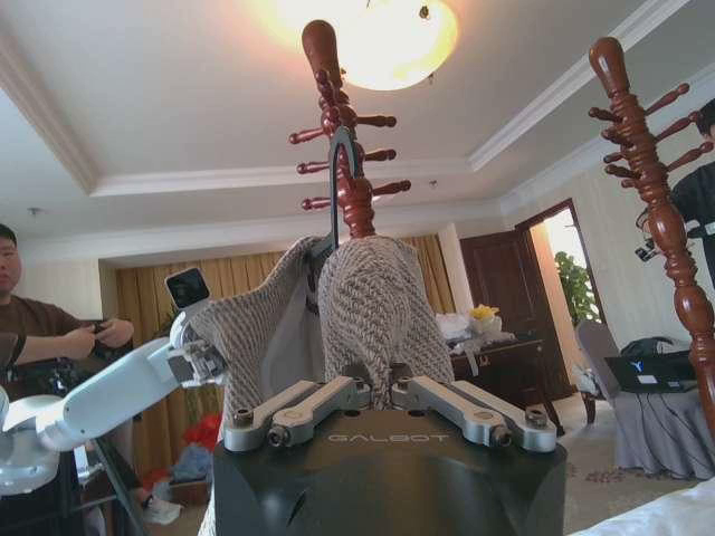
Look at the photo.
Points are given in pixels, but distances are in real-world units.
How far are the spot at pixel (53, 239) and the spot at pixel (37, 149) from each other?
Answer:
I'd say 1.77 metres.
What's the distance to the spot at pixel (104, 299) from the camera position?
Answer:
I'd estimate 4.22 metres.
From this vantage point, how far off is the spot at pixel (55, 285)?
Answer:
The depth is 4.04 metres.
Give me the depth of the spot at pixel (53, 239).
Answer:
I'd estimate 4.10 metres.
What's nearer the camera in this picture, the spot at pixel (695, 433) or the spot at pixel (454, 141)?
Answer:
I'd say the spot at pixel (695, 433).
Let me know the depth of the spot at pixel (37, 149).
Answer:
Somewhere near 2.64 metres.
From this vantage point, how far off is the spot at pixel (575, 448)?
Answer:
That's 3.15 metres.
